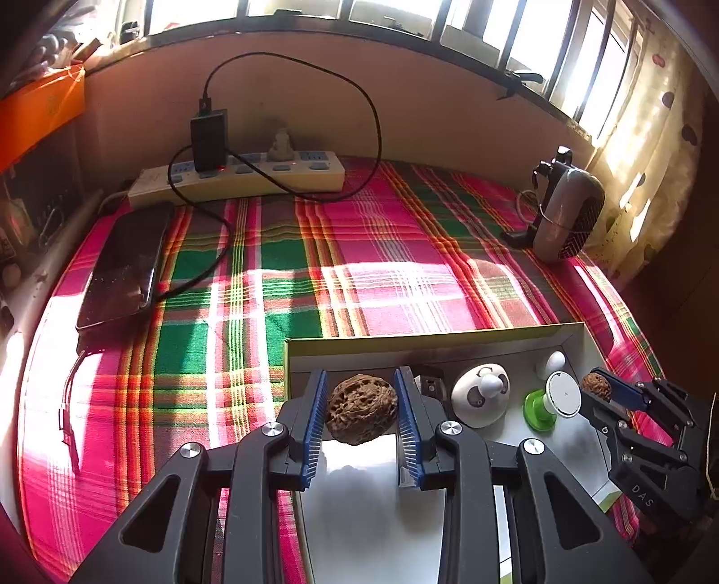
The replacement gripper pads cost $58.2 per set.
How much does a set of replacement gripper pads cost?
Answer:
A set of replacement gripper pads costs $58.2.
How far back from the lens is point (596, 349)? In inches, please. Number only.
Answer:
6.7
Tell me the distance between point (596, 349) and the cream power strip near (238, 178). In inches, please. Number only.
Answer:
14.9
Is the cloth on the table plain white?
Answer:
No, the cloth has a colourful plaid pattern.
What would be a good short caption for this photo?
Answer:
Gripper holding a walnut over a box
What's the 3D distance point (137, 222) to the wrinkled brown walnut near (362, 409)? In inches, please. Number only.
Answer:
10.7
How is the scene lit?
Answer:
Bright sunlight through a window
